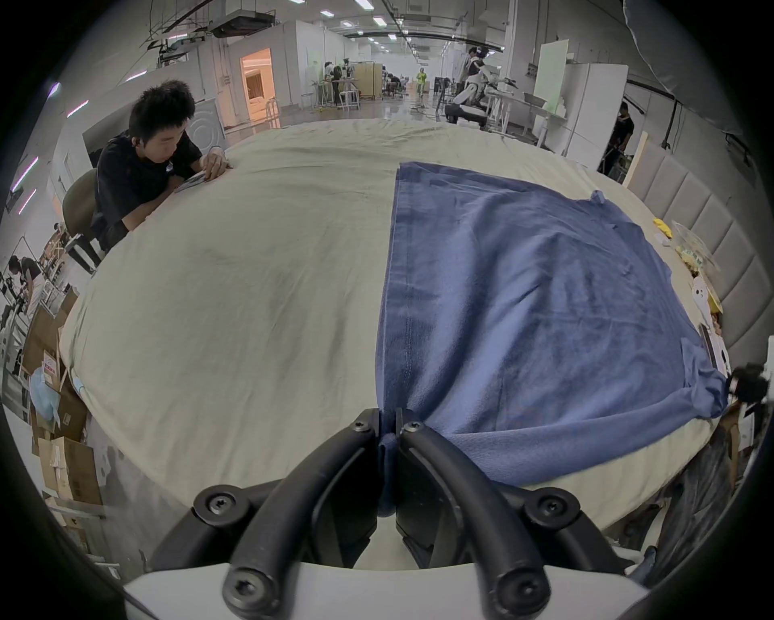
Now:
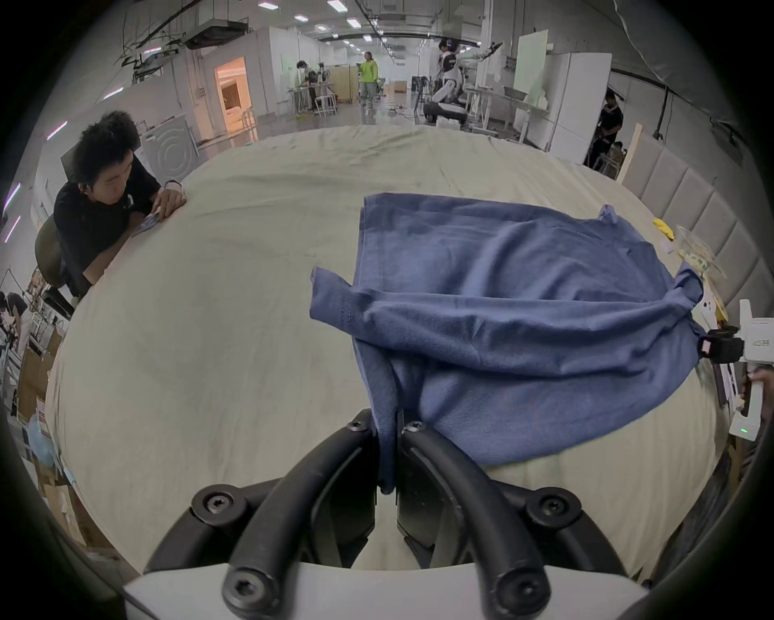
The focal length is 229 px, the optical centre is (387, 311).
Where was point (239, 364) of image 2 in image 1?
[307, 249]
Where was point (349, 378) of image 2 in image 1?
[392, 255]
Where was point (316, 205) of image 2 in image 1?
[360, 168]
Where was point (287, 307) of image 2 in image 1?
[345, 220]
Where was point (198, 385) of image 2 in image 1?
[267, 264]
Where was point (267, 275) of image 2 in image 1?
[327, 204]
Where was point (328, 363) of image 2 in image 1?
[377, 247]
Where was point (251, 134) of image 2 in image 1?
[274, 123]
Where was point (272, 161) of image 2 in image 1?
[314, 140]
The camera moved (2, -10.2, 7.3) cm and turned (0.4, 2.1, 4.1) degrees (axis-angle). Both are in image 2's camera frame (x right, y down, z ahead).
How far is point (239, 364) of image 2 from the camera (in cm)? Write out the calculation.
In image 1: (307, 249)
Lens distortion: too large to triangulate
Depth: about 15.9 cm
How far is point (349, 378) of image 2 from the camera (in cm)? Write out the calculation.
In image 1: (392, 255)
Lens distortion: small
With the camera's turn undone = (392, 255) rotated by (-0.4, -2.1, -4.1) degrees = (380, 257)
Parallax in y = 257 - 378 = -121 px
Pixels from centre = 257 - 311 = -54 px
Depth = (focal length * move down - pixels from centre * move ahead) / parallax = (229 * (-10.2) - (-54) * 7.3) / (-121) = (-2335.8 - (-394.2)) / (-121) = -1941.6 / (-121) = 16.0 cm
